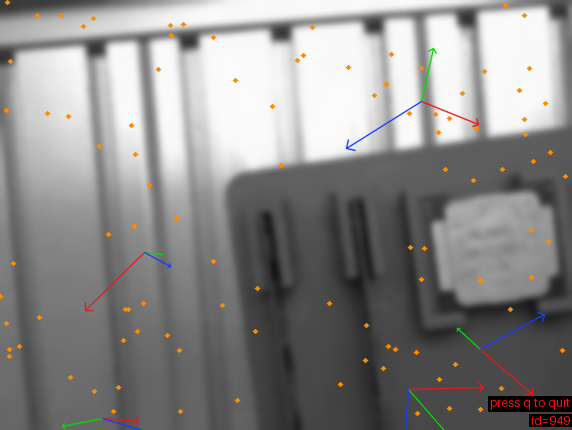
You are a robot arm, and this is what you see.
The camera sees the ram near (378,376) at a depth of 29.8cm.
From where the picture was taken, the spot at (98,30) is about 32.5cm away.
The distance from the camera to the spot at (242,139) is 31.9cm.
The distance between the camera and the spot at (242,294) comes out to 31.0cm.
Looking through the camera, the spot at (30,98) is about 32.4cm away.
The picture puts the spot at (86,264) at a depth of 31.8cm.
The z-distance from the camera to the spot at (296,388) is 30.4cm.
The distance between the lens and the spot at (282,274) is 28.4cm.
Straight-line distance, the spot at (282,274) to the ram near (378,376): 6.0cm.
